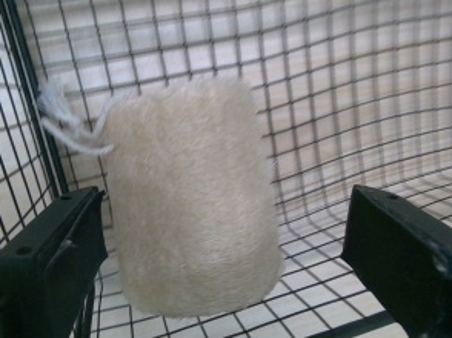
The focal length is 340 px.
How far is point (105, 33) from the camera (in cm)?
14.9
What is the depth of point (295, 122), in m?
0.180
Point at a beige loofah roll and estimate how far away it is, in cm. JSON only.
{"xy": [196, 232], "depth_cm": 10.8}
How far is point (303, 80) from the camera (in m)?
0.176
